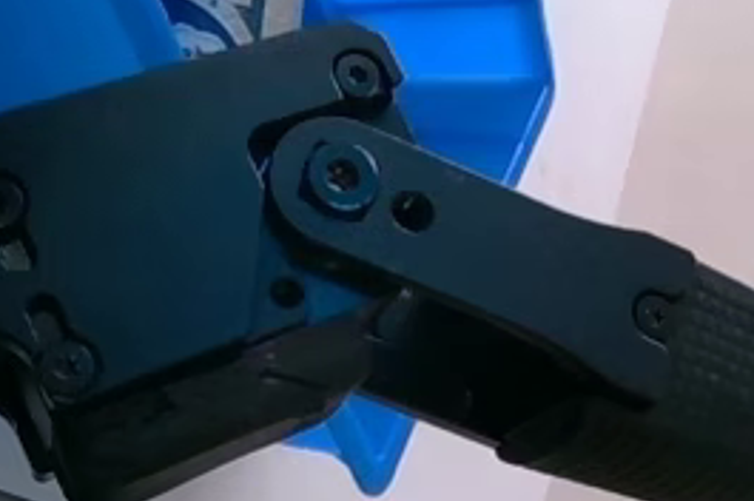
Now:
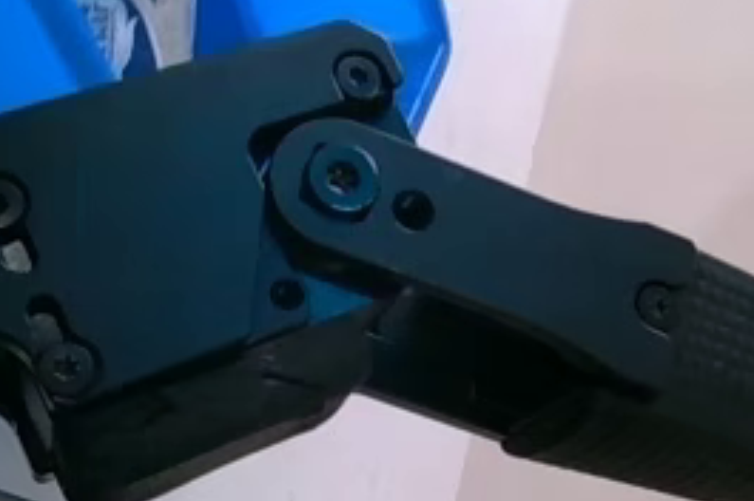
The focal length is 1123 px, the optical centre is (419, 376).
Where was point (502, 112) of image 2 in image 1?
[595, 150]
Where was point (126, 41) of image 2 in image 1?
hidden
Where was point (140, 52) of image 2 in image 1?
hidden
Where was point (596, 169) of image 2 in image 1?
[682, 202]
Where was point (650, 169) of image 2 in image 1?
[738, 203]
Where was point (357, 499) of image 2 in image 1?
out of view
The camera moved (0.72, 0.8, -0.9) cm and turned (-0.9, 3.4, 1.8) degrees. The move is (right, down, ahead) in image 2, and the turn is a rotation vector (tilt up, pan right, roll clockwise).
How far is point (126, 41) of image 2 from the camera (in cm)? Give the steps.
Same point in image 1: hidden, so can't triangulate
Depth ≈ 23.6 cm
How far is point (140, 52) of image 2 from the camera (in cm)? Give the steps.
Same point in image 1: hidden, so can't triangulate
Depth ≈ 23.9 cm
